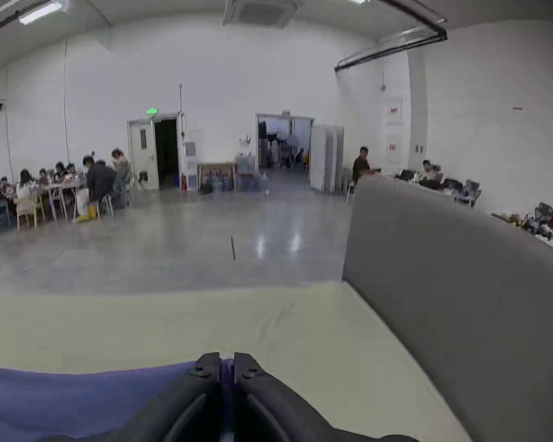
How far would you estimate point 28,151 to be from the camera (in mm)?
4432

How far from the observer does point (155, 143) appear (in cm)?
593.3

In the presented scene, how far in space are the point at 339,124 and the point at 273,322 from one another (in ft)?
24.747

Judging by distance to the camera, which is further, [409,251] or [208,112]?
[208,112]

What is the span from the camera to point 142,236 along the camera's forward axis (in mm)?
2954

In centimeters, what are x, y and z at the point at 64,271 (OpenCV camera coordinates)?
(-221.9, 46.6, 183.5)

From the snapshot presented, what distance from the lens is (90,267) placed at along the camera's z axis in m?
1.991

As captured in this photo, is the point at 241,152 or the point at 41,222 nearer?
the point at 41,222

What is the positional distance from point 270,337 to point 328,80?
7832 millimetres

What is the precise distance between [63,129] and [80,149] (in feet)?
2.879

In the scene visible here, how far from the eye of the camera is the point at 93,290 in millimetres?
1624

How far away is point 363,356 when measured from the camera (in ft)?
2.186

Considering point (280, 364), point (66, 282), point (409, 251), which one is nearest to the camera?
point (280, 364)

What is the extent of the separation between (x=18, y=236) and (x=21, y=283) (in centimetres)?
244.6

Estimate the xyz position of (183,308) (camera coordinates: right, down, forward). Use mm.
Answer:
(-346, 330, 822)

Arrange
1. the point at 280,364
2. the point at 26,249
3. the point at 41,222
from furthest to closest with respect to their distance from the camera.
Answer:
the point at 41,222 > the point at 26,249 > the point at 280,364

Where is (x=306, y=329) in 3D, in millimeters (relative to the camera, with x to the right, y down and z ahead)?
(117, 368, 783)

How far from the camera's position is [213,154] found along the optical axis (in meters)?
6.452

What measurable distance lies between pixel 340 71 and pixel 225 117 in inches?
155.88

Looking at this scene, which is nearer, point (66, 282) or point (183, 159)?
point (66, 282)

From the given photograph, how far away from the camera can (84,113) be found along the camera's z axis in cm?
489.9

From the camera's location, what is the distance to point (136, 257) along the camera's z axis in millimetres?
2331

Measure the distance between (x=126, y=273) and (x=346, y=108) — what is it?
7.531 metres
